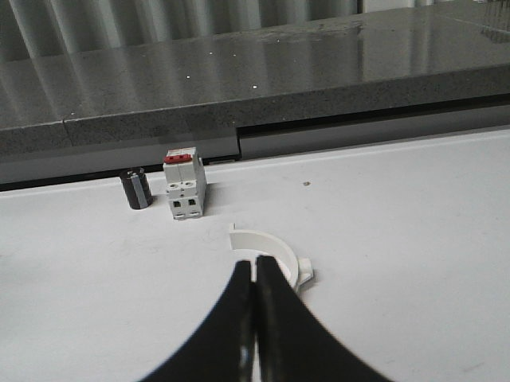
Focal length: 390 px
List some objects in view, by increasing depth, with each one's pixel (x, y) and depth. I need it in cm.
- white curved plastic part: [300, 270], 34.3 cm
- white circuit breaker: [183, 170], 44.7 cm
- black cylinder: [135, 186], 47.8 cm

